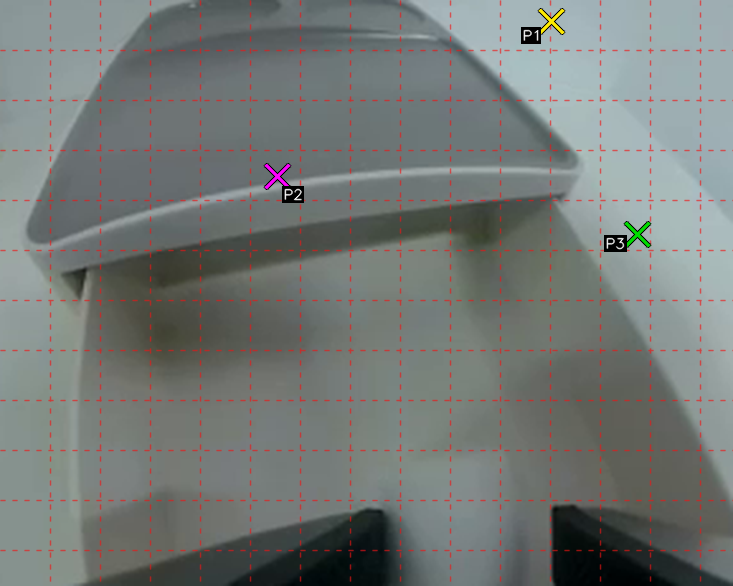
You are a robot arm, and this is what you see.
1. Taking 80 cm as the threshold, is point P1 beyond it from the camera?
No
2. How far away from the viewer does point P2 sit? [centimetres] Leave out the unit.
11.6
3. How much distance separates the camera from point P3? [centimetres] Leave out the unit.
23.2
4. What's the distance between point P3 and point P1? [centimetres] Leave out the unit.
27.5
